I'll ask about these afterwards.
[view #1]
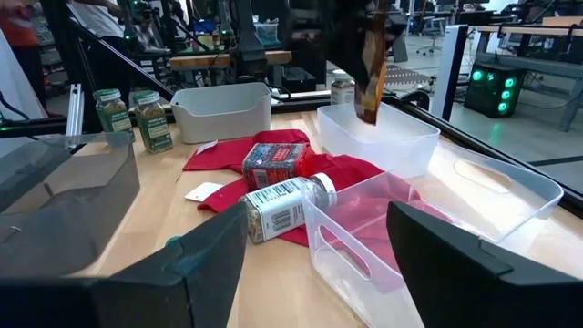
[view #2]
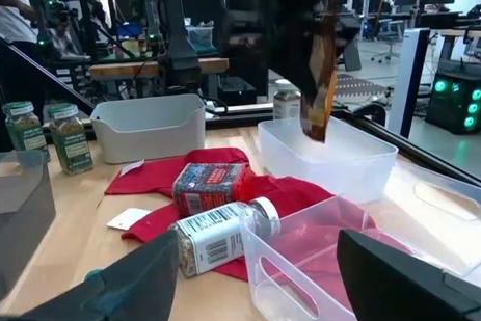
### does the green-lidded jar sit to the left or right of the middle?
Left

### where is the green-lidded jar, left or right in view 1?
Left

